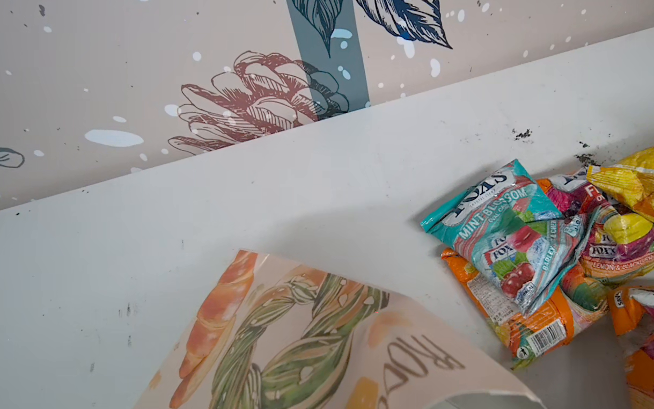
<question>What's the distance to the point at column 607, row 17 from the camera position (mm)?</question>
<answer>557 mm.</answer>
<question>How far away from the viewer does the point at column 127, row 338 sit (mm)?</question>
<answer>426 mm.</answer>
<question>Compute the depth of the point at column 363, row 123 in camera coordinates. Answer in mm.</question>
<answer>558 mm.</answer>
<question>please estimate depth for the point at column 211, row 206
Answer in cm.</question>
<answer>51.8 cm.</answer>
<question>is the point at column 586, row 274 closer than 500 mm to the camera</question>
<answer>Yes.</answer>
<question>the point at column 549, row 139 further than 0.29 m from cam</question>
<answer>Yes.</answer>
